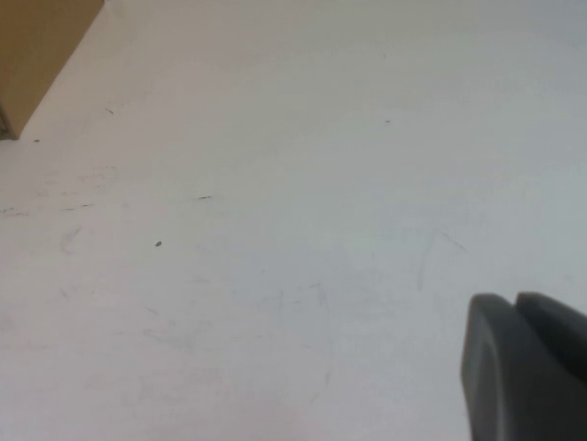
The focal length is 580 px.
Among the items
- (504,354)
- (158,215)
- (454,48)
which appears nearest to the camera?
(504,354)

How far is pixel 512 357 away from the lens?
0.267 ft

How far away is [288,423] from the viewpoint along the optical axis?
20.9cm

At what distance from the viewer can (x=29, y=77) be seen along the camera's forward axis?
405 mm

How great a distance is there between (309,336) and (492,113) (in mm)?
201

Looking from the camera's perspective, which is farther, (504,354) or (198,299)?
(198,299)

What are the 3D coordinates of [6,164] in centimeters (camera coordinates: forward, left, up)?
(35.4, 17.3, 3.4)

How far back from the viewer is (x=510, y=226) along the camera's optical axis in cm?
28.0

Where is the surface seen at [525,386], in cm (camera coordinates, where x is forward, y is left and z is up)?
(7.0, -2.8, -2.0)

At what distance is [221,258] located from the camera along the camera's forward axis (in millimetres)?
276

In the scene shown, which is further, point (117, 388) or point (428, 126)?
point (428, 126)

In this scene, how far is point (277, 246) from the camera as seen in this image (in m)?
0.281

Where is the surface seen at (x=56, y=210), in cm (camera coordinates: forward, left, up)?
(31.6, 12.8, 0.5)

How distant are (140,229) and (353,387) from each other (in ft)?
0.458

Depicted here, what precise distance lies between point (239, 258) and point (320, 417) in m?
0.091

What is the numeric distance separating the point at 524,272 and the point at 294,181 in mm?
126

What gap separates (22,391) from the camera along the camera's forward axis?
0.227m

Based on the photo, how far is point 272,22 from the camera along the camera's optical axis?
0.497m

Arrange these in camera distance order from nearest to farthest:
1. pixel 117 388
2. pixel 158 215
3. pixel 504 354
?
pixel 504 354 < pixel 117 388 < pixel 158 215

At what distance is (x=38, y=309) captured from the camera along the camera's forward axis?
26.0 cm

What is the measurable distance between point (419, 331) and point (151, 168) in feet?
0.604

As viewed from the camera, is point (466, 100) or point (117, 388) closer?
point (117, 388)

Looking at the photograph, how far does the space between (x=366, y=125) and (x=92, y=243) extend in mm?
174
